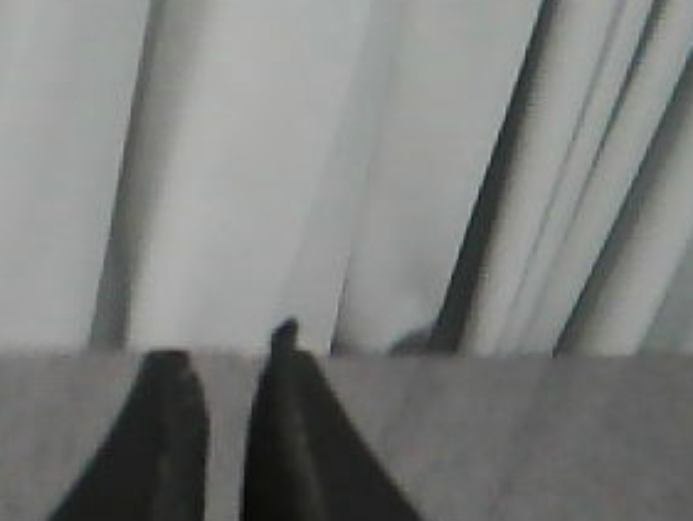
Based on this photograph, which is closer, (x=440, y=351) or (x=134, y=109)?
(x=134, y=109)

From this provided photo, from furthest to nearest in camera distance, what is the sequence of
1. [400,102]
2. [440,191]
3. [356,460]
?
[440,191] > [400,102] > [356,460]

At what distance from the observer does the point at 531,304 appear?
0.820 m

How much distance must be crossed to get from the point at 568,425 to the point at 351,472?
718 millimetres

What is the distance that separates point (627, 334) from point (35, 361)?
1.380ft

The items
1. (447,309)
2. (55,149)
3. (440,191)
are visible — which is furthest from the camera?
(447,309)

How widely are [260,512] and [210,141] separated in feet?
1.739

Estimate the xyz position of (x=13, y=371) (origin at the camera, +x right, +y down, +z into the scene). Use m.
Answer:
(-0.173, 0.058, 0.636)

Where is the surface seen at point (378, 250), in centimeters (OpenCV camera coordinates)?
(1.8, -0.6, 71.7)

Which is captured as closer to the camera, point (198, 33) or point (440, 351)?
point (198, 33)

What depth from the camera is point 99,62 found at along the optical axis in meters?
0.572

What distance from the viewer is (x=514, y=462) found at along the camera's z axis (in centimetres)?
72.8

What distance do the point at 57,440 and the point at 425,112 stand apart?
0.264 meters

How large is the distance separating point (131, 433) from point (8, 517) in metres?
0.477

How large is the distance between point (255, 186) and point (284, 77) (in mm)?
63

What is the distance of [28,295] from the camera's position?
0.620 meters

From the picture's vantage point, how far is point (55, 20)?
21.10 inches

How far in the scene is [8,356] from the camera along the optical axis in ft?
2.078

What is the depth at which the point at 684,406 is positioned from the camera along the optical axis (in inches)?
34.26

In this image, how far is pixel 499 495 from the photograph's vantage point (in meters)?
0.692

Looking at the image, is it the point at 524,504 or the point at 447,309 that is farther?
the point at 447,309

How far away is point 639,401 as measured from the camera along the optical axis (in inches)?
33.56

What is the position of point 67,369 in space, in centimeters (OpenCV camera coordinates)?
(-14.9, 5.8, 65.3)
